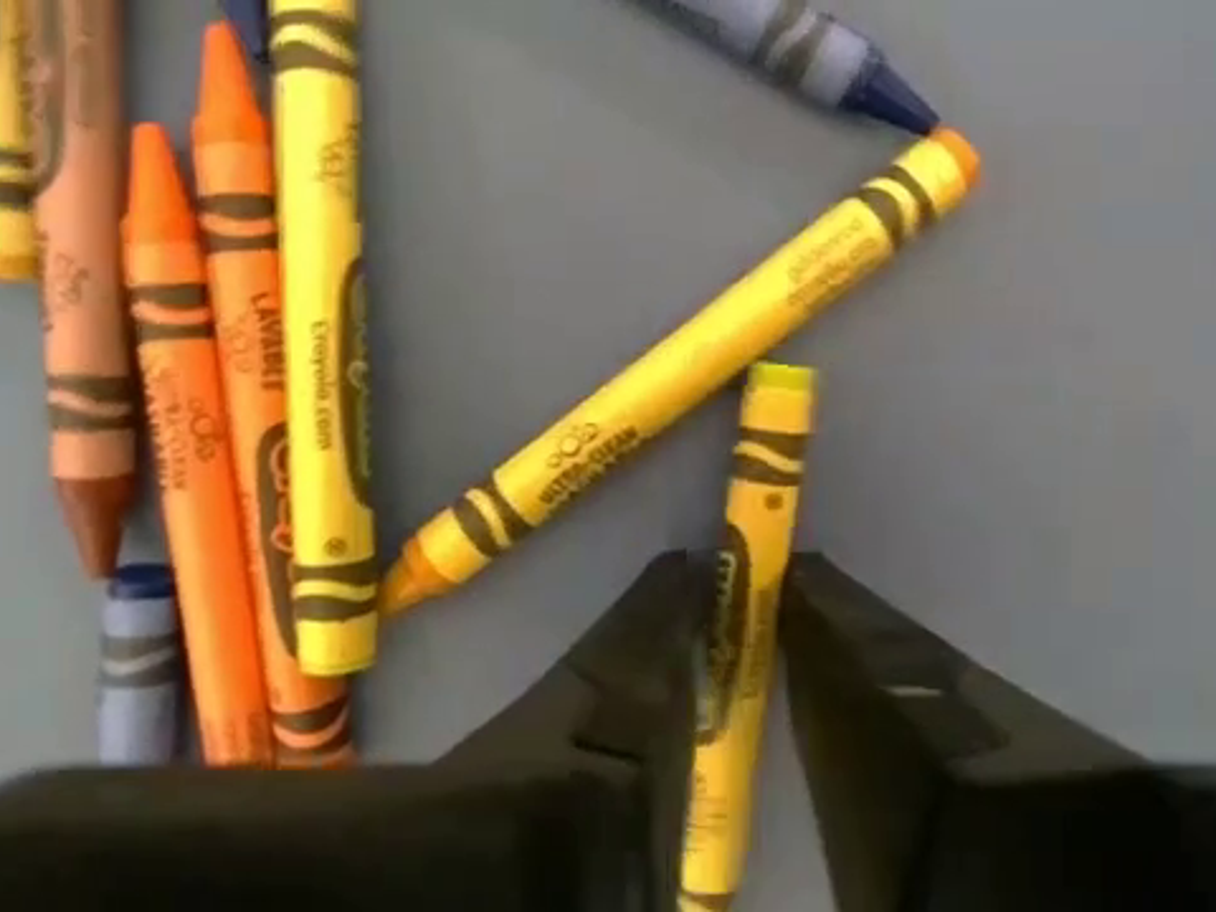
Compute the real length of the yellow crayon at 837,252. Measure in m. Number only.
0.083
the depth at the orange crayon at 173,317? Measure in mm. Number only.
84
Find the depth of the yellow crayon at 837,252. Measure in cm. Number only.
8.9
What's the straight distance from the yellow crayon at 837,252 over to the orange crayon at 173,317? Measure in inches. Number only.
2.7
